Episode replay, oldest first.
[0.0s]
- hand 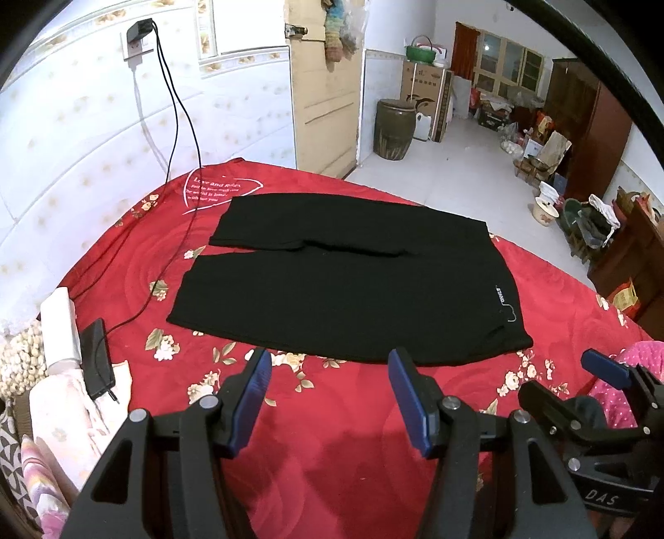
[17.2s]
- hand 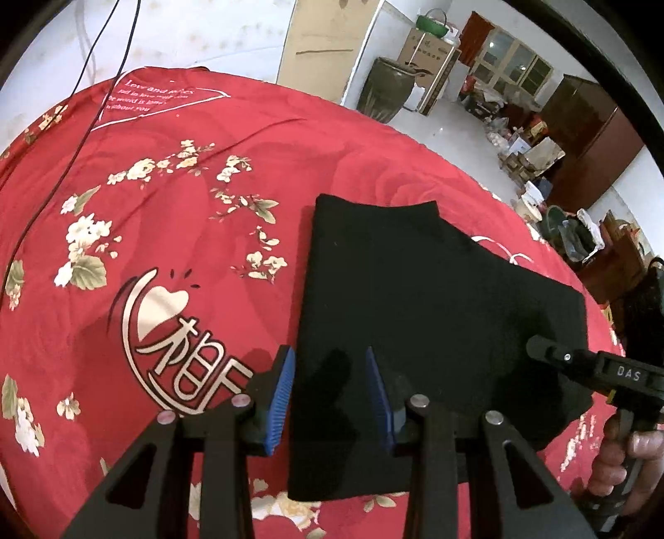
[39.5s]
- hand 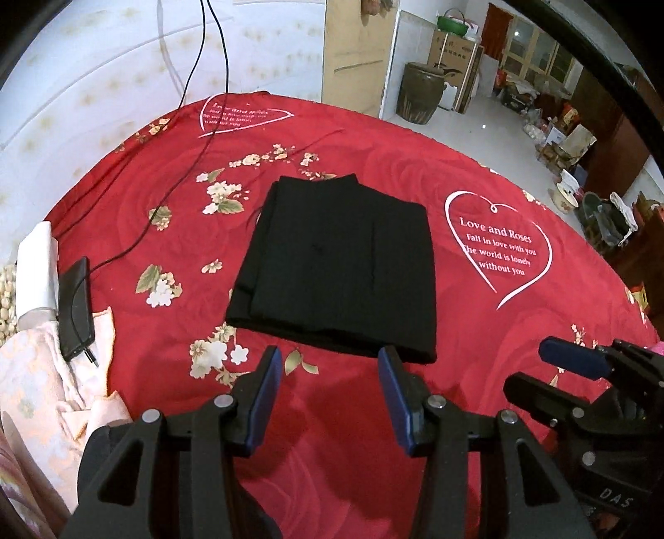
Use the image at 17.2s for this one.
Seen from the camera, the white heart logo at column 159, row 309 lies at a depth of 13.3 cm.
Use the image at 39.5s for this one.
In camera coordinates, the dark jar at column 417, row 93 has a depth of 143.1 cm.
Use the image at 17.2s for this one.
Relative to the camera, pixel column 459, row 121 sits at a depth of 246.8 cm.
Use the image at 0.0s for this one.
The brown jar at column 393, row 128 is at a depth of 168.7 cm.
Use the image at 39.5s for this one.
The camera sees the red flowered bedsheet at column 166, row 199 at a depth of 32.0 cm.
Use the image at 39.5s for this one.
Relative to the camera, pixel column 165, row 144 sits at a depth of 37.6 cm.
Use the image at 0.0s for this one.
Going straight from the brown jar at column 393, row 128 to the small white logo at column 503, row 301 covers 182.9 cm.
